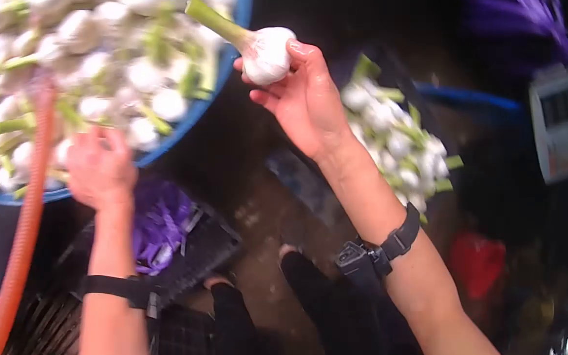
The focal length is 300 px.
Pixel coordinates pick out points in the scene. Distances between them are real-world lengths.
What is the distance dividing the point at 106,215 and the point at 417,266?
360 mm

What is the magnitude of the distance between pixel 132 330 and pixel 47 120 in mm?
328

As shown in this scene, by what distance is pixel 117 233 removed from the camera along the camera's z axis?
29.9 centimetres

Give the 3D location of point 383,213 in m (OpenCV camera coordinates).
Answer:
(0.105, 0.035, 0.301)

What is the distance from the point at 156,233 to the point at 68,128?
0.493m

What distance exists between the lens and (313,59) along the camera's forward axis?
0.867 feet

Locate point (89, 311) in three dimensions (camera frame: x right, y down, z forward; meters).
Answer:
(-0.182, 0.123, 0.218)

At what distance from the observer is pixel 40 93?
323 mm

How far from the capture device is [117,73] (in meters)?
0.370

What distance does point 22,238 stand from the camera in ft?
0.842

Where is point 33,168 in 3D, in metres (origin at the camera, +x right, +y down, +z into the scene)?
(-0.338, -0.026, 0.305)

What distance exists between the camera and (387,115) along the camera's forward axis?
23.78 inches

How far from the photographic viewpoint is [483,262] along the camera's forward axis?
1.105m

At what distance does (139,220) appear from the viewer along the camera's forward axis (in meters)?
0.779

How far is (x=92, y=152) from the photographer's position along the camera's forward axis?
31.1 cm
